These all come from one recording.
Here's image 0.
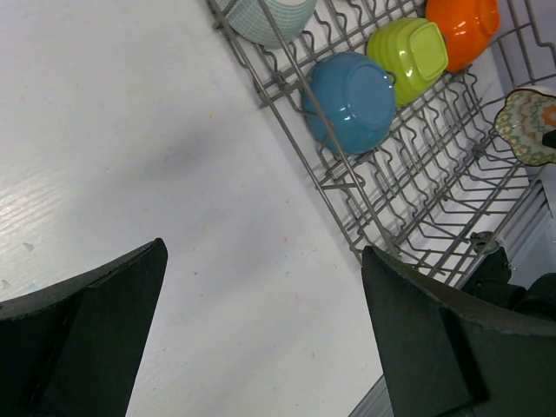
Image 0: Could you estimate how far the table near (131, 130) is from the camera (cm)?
29.3cm
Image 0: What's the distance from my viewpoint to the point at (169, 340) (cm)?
31.6cm
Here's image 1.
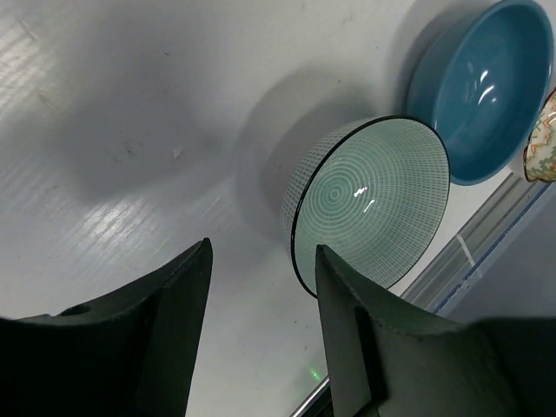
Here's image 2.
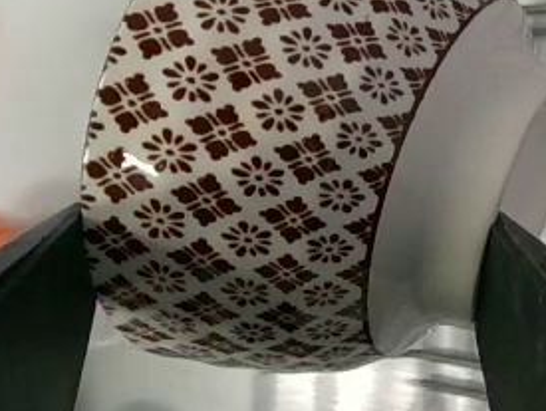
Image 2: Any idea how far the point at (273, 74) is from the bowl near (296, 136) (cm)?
1.0cm
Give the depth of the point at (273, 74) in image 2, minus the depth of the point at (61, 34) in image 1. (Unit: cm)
-2.2cm
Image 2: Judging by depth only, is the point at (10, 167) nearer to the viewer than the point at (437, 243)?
no
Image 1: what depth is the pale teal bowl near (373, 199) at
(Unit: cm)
23.5cm
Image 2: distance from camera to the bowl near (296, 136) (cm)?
11.8cm
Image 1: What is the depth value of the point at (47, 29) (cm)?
13.7cm
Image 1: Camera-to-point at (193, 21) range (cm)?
16.1cm
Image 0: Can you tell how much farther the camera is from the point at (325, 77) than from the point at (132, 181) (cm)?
5.3cm
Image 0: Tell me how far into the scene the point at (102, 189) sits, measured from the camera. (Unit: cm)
28.3cm
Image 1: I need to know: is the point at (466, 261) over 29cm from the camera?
yes
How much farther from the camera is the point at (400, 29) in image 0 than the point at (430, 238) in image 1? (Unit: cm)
17.7cm
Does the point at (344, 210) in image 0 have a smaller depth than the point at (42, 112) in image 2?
yes
